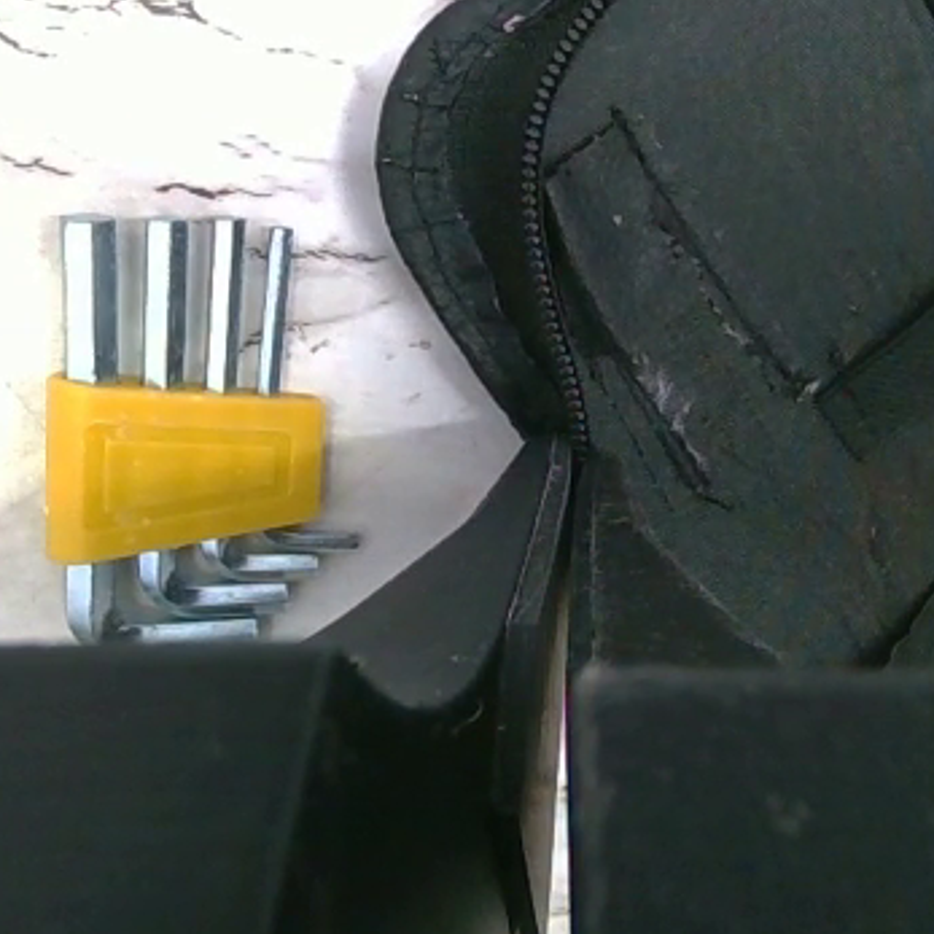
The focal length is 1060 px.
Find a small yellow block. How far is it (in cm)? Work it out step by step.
Pixel: (149, 469)
Edge pixels: (47, 471), (318, 471)
Size in pixels = 318 - 47 = 271 px
True size ~ 3.3 cm
Depth = focal length * true size / size in pixels = 1060 * 3.3 / 271 = 12.9 cm
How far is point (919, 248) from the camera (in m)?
0.169
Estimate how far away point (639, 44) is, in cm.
14.4
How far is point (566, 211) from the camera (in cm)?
14.4
